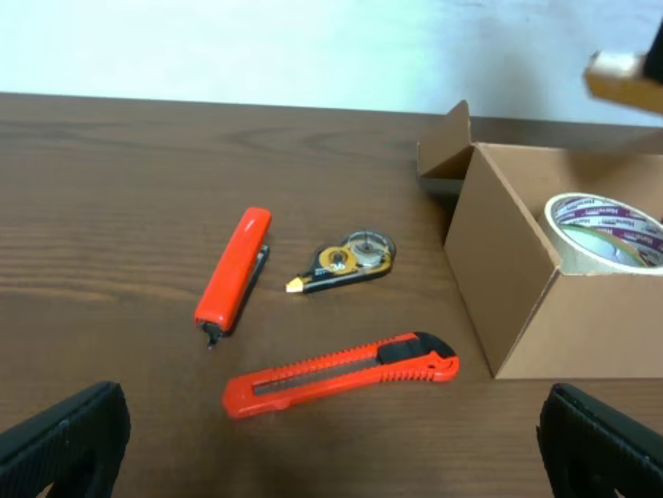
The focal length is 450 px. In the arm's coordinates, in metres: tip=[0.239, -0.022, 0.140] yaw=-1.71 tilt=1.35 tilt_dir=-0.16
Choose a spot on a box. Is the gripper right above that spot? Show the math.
Box: pixel (565, 325)
Where the gripper would land: below the image
Offset right in the image ≈ 0.142 m
Offset up in the image ≈ 0.117 m
Image right, in the arm's axes = (cos(yaw), sin(yaw)) = (cos(-1.71), sin(-1.71)) = (-0.139, -0.990)
Image up, in the arm's axes = (-sin(yaw), cos(yaw)) = (0.990, -0.139)
Move = offset right × image right + offset up × image up = 0.142 × (-0.139, -0.990) + 0.117 × (0.990, -0.139) = (0.096, -0.157) m
Goal = tip + move = (0.239, -0.022) + (0.096, -0.157) = (0.335, -0.179) m
Length of the move = √(0.096² + (-0.157)²) = 0.184 m
Lined up (within 0.02 m)? 0.184 ≥ 0.02, so no
